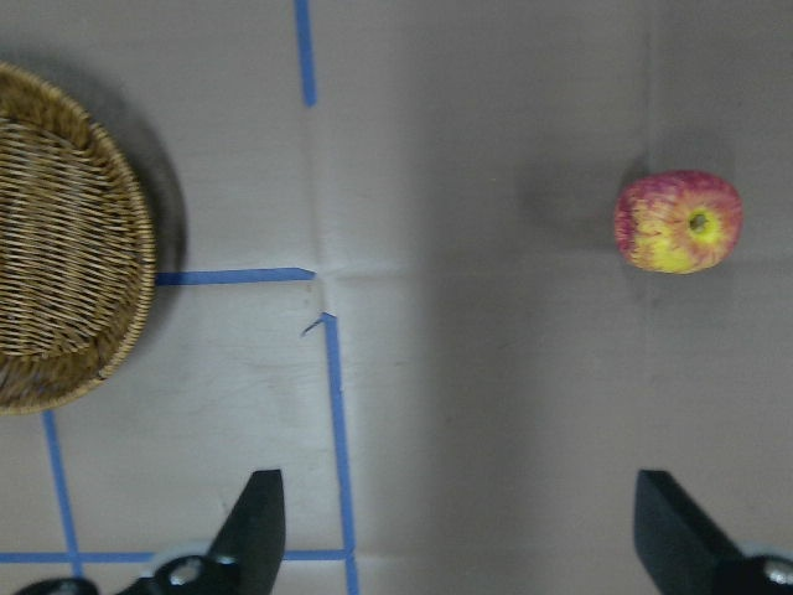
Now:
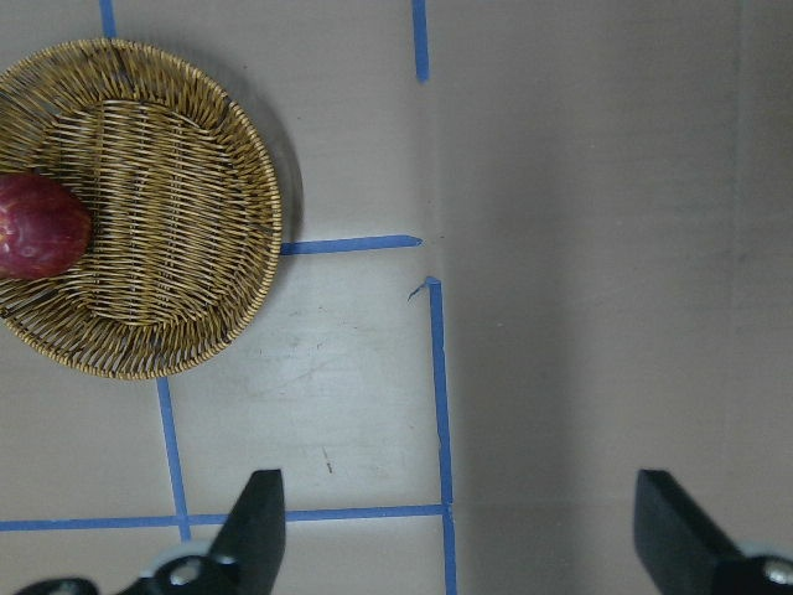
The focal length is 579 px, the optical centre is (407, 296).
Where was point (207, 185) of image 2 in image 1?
[84, 209]
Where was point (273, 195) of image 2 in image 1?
[142, 223]
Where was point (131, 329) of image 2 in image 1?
[11, 359]
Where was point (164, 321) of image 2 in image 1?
[44, 352]
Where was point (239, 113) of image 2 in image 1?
[103, 135]
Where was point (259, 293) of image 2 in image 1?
[133, 326]
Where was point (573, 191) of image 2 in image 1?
[475, 226]
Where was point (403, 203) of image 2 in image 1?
[294, 234]
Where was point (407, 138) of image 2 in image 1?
[296, 165]
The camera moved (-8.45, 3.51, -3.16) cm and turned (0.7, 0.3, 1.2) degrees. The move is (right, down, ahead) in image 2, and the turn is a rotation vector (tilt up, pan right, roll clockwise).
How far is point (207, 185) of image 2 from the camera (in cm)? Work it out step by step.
Same point in image 1: (84, 209)
Lens distortion: small
Corrected for the turn = (84, 209) rotated by (-0.7, -0.3, -1.2) degrees = (79, 223)
Disparity in x = 79 − 207 = -128 px
Pixels from centre = 79 − 407 = -328 px
Depth = (focal length × move right − pixels from centre × move ahead) / disparity = (579 × (-8.45) − (-328) × (-3.16)) / (-128) = (-4892.55 − 1036.48) / (-128) = -5929.03 / (-128) = 46.3 cm
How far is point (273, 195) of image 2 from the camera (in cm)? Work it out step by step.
Same point in image 1: (142, 223)
Lens distortion: small
Corrected for the turn = (142, 223) rotated by (-0.7, -0.3, -1.2) degrees = (137, 236)
Disparity in x = 137 − 273 = -136 px
Pixels from centre = 137 − 407 = -270 px
Depth = (focal length × move right − pixels from centre × move ahead) / disparity = (579 × (-8.45) − (-270) × (-3.16)) / (-136) = (-4892.55 − 853.2) / (-136) = -5745.75 / (-136) = 42.2 cm
